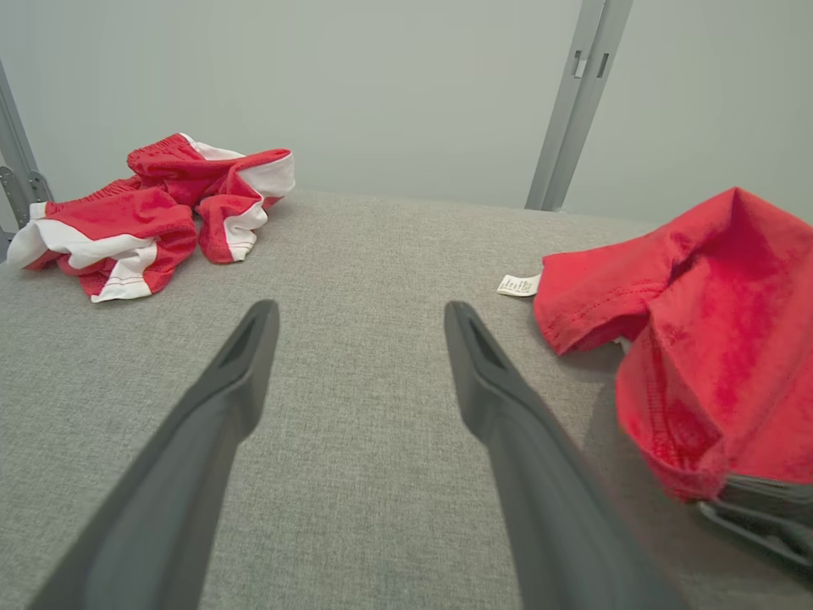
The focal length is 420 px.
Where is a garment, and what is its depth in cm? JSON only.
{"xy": [117, 238], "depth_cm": 27.2}
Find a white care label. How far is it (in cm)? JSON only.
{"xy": [520, 286], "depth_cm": 30.4}
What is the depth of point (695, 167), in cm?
66.7
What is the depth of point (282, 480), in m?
0.183
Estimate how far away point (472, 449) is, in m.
0.202
